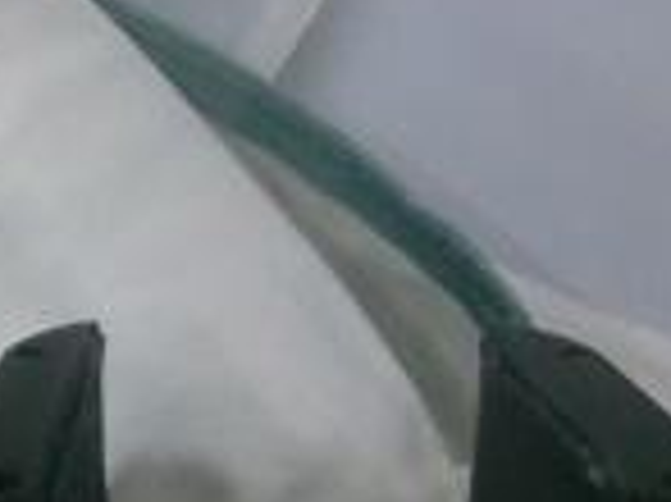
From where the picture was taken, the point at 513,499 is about 3.7 inches away.
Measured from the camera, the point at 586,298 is 7.6 inches away.
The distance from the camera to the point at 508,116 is 8.6 inches.
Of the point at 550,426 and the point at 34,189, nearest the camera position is the point at 550,426.
